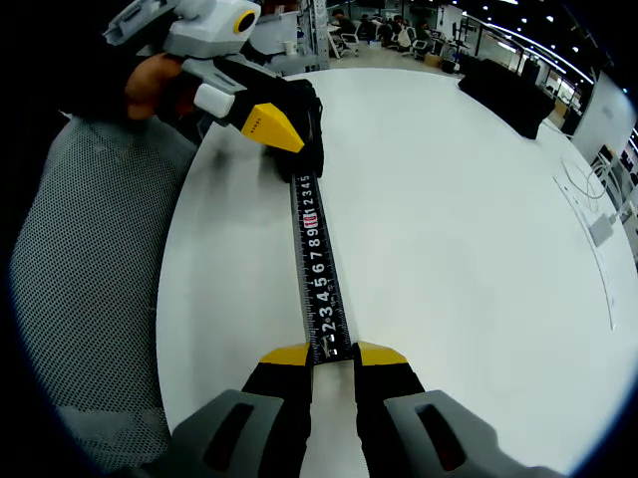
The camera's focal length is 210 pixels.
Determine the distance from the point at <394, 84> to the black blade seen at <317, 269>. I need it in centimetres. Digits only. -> 41.9
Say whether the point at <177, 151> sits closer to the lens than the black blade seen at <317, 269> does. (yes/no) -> no
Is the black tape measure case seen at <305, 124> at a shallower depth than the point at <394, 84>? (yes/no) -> yes
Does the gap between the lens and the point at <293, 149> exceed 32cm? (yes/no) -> no
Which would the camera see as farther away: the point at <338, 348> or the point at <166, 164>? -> point at <166, 164>
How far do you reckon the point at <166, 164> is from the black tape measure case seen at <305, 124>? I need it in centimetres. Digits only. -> 22.0
